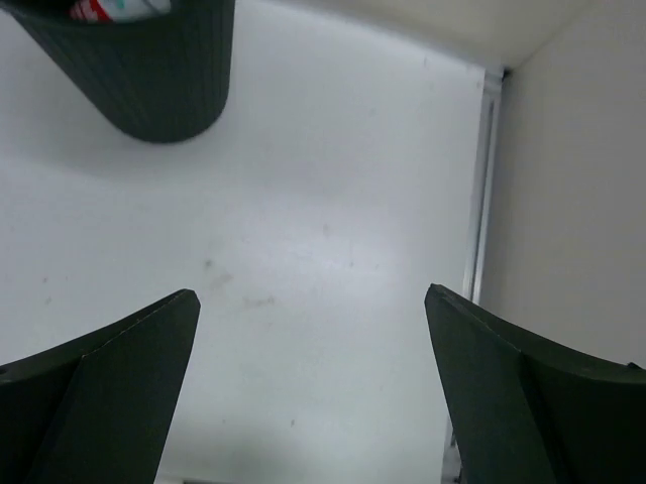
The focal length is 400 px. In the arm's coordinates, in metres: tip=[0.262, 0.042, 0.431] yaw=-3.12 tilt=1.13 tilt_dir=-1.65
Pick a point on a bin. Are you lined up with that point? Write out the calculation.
Bin: pixel (153, 73)
Spot straight below the gripper: (261, 330)
Error right in the image ≈ -0.116 m
Error up in the image ≈ 0.230 m
Image right, in the arm's axes = (cos(yaw), sin(yaw)) = (cos(-3.12), sin(-3.12)) = (-1.000, -0.022)
Image up, in the arm's axes = (-sin(yaw), cos(yaw)) = (0.022, -1.000)
Move = error right × image right + error up × image up = -0.116 × (-1.000, -0.022) + 0.230 × (0.022, -1.000) = (0.121, -0.227) m
Target = tip + move = (0.262, 0.042) + (0.121, -0.227) = (0.383, -0.185) m
Length of the move = √(0.121² + (-0.227)²) = 0.257 m
Lined up (within 0.02 m)? 0.257 ≥ 0.02, so no
